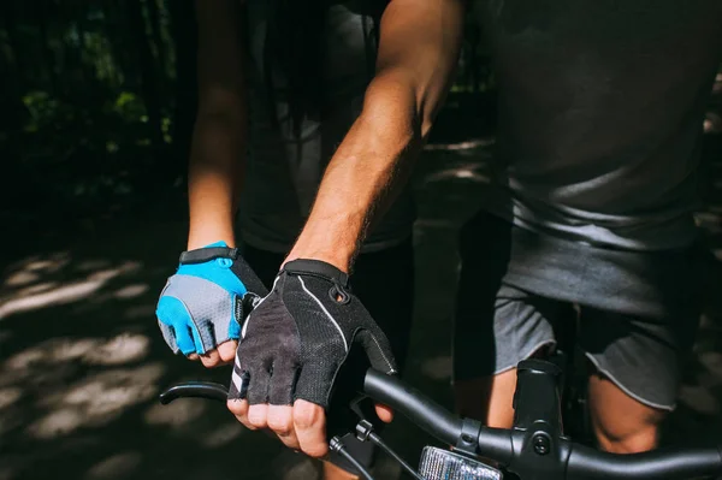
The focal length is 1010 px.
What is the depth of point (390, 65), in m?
1.209
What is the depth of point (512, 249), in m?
1.486
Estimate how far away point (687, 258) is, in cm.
142.4
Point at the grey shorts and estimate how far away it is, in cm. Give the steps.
Location: (548, 303)
Edges: (461, 286), (692, 337)
Size in the image = √((692 − 461)² + (337 − 286)²) = 237 px
Real size ≈ 35.0 cm
Depth = focal length × real size ÷ size in the image = 1010 × 35.0 ÷ 237 = 149.2 cm
